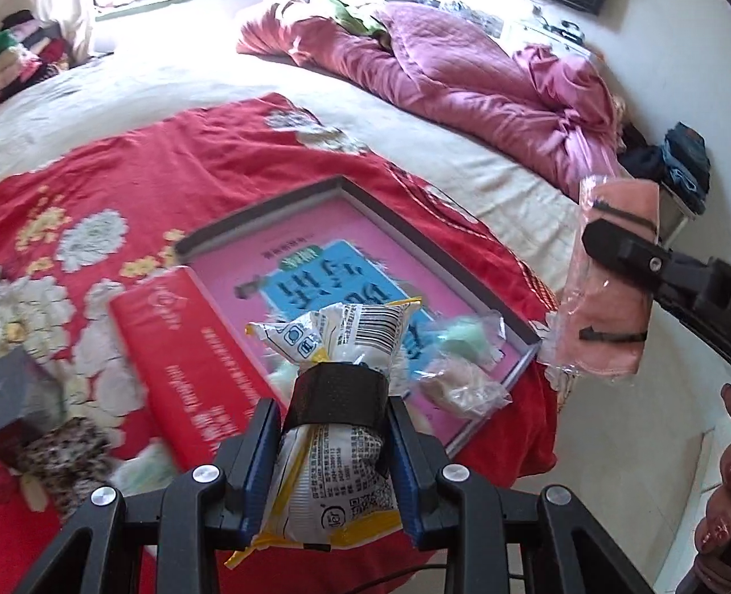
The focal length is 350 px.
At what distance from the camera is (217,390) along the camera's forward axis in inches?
6.91

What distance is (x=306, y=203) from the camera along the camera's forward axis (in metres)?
0.40

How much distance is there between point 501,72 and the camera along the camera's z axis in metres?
0.70

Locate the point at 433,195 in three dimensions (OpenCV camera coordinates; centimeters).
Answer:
(9.3, -13.6, 45.1)

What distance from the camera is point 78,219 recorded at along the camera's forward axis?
350 mm

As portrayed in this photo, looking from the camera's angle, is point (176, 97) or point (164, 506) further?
point (176, 97)

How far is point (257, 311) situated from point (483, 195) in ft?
1.29

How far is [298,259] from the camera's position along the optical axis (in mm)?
353

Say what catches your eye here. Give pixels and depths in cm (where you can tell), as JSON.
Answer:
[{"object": "dark cube box", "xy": [14, 402]}, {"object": "leopard-print cloth", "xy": [63, 453], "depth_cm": 16.5}, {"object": "open pink-lined box", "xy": [336, 203], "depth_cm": 41.8}, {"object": "red lid", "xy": [187, 369], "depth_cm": 17.8}, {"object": "red flowered blanket", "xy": [96, 185], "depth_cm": 39.6}]

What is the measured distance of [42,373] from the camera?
0.653 feet

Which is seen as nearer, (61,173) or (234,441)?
(234,441)

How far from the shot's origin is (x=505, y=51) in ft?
2.75

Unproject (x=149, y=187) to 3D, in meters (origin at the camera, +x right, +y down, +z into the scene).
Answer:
(-0.297, -0.159, 0.405)

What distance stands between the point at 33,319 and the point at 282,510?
1.212ft

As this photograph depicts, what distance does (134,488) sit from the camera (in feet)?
0.57

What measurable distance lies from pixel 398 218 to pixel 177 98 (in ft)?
2.07

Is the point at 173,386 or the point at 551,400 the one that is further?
the point at 551,400

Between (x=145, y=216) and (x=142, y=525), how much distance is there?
414 mm
